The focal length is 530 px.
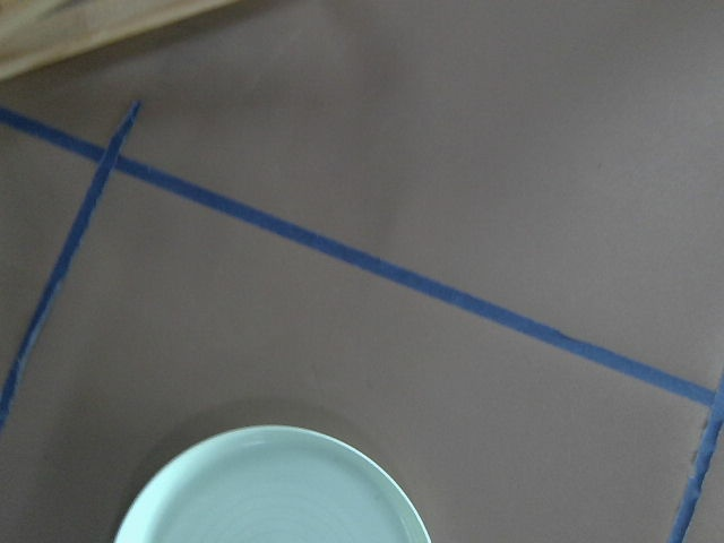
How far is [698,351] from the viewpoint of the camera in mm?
327

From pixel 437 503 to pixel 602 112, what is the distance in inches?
10.58

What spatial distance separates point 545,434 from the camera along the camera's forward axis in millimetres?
323

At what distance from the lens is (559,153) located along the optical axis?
33.9 centimetres

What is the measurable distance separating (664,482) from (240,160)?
33.2 centimetres

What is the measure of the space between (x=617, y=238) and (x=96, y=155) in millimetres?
337

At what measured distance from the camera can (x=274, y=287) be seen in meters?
0.332

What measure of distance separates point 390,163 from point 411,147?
1.7 centimetres

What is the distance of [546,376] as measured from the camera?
0.326 meters

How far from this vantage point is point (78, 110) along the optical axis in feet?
1.127

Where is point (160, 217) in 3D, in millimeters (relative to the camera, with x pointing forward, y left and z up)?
(336, 129, 36)

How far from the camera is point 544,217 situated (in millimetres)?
334

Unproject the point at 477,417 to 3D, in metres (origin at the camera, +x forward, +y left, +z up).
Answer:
(0.324, -0.071, -0.088)

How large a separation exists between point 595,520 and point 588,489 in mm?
19

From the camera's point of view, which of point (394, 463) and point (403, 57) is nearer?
point (394, 463)

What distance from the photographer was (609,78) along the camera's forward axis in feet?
1.122

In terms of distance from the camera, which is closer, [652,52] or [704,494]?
[704,494]

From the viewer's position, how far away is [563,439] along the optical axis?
0.322m

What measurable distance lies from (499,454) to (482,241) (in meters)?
0.132

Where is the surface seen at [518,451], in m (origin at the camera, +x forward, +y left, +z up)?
(0.322, -0.095, -0.108)
